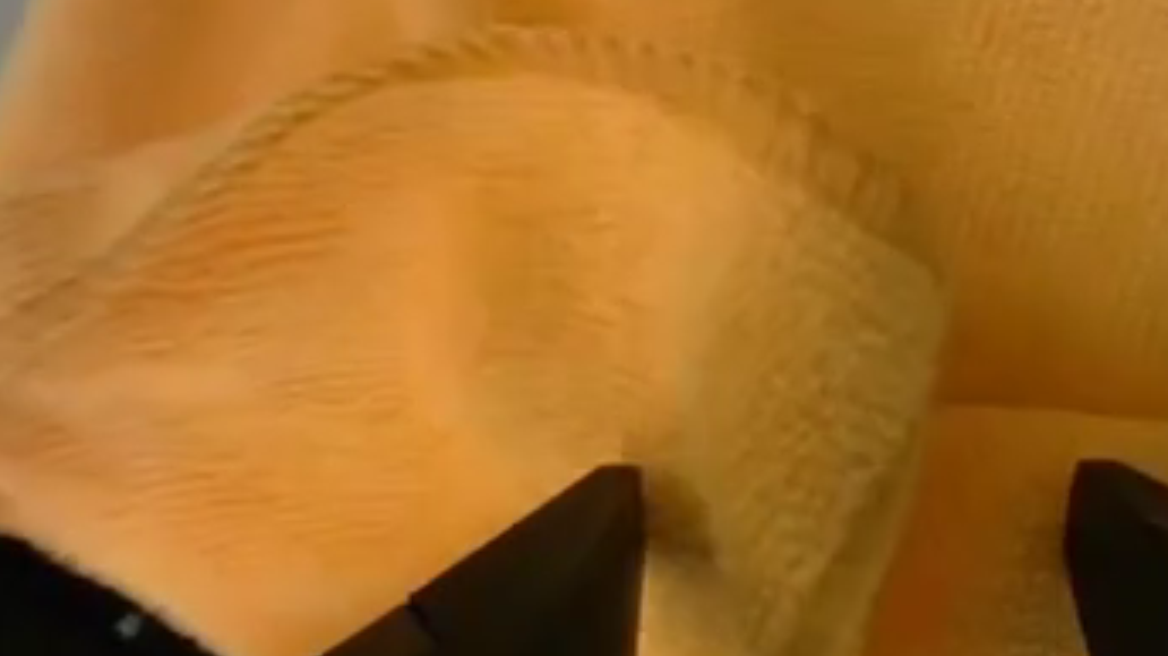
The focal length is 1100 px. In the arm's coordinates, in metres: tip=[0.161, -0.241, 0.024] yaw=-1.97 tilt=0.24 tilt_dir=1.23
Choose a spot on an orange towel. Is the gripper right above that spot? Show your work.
Orange towel: at (765, 389)
Going straight down, the gripper lands at: (841, 523)
Error right in the picture ~ -0.008 m
Error up in the picture ~ 0.015 m
Picture right, in the arm's axes = (cos(yaw), sin(yaw)) = (cos(-1.97), sin(-1.97)) = (-0.389, -0.921)
Picture up, in the arm's axes = (-sin(yaw), cos(yaw)) = (0.921, -0.389)
Move = error right * picture right + error up * picture up = -0.008 * (-0.389, -0.921) + 0.015 * (0.921, -0.389) = (0.017, 0.002) m
Target = tip + move = (0.161, -0.241) + (0.017, 0.002) = (0.178, -0.239) m
Distance to move = sqrt(0.017**2 + 0.002**2) = 0.017 m
Lined up (within 0.02 m)? 0.017 < 0.02, so yes
